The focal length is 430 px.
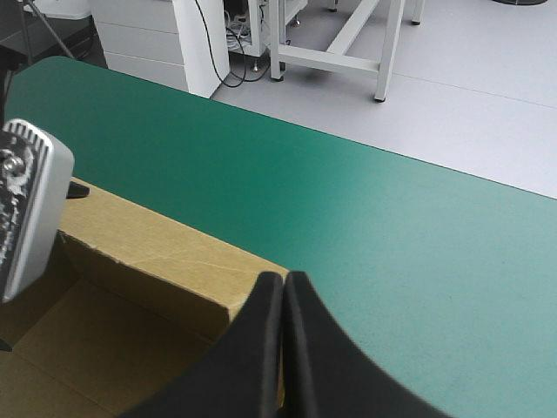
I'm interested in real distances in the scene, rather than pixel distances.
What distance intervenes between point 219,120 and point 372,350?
438 millimetres

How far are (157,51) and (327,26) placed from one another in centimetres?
103.3

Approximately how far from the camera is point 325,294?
1.592ft

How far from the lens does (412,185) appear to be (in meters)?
0.606

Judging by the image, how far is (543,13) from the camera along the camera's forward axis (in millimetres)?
2266

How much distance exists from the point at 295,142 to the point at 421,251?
0.258 m

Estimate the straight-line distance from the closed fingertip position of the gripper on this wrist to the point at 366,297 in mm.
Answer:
385

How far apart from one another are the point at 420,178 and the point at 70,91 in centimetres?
62.0

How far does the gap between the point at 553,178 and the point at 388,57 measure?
0.692 m

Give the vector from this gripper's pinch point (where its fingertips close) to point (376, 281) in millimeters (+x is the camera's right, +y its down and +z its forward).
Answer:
(113, 75, 375)

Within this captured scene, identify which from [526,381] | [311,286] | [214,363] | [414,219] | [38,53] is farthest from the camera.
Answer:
[38,53]

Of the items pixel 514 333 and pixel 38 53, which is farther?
pixel 38 53

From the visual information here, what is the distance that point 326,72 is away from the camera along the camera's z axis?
1.867m

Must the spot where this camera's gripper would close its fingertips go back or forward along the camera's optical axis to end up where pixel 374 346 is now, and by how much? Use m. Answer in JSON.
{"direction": "forward", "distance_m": 0.321}

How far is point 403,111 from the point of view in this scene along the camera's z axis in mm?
1656

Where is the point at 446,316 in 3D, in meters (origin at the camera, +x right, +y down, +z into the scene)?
(0.181, 0.137, 0.466)

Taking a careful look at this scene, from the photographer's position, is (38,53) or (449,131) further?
(38,53)

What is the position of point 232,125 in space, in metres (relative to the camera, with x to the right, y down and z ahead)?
(-0.074, -0.103, 0.706)

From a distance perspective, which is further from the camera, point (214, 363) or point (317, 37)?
point (317, 37)

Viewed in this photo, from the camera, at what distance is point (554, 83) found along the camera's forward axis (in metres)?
1.793

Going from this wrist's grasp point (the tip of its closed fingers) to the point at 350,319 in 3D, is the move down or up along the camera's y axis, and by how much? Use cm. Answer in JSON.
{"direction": "down", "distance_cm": 10.8}

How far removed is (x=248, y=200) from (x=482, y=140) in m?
1.226

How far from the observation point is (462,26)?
7.073 ft

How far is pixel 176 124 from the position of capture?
0.708 m

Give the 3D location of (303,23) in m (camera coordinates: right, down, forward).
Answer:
(0.135, -0.874, 2.278)

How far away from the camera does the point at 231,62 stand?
6.363 feet

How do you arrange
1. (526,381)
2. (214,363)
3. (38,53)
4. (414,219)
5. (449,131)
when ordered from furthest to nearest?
(38,53)
(449,131)
(414,219)
(526,381)
(214,363)
